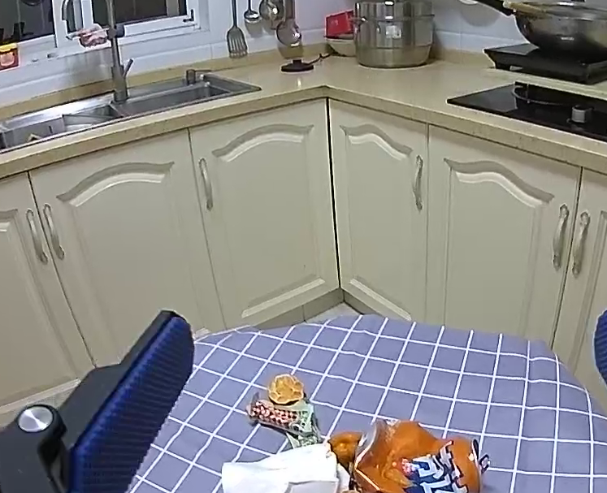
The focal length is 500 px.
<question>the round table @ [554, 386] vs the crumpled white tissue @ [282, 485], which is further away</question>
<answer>The round table</answer>
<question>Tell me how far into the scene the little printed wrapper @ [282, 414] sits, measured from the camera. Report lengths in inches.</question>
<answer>About 18.0 inches</answer>
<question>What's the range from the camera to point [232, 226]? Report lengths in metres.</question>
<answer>About 1.412 metres</answer>
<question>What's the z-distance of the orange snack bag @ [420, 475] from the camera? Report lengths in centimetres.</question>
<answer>About 35.2 centimetres</answer>
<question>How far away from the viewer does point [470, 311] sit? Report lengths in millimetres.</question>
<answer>About 1218 millimetres</answer>
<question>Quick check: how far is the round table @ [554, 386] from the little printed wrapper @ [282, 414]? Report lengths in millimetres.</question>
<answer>About 265 millimetres</answer>
